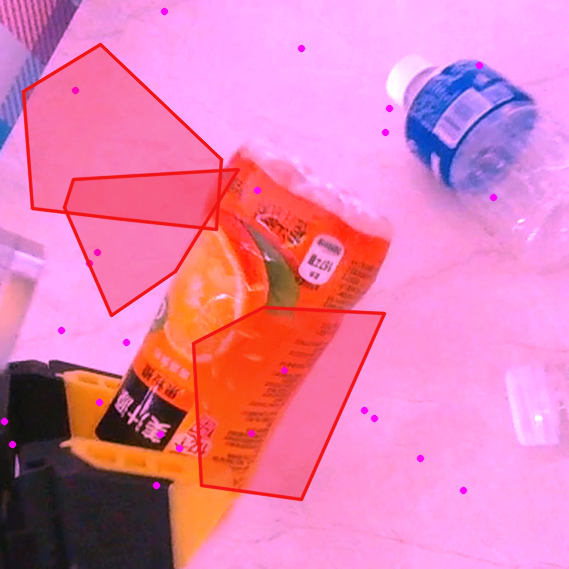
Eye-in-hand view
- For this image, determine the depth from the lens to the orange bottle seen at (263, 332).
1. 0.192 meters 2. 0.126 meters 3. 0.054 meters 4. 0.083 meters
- 1. 0.192 meters
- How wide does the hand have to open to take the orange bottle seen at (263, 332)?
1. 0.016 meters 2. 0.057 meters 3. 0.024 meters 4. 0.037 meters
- 2. 0.057 meters
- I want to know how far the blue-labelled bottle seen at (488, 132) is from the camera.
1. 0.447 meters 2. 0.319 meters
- 2. 0.319 meters
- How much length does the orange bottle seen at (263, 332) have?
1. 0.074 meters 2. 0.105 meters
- 2. 0.105 meters
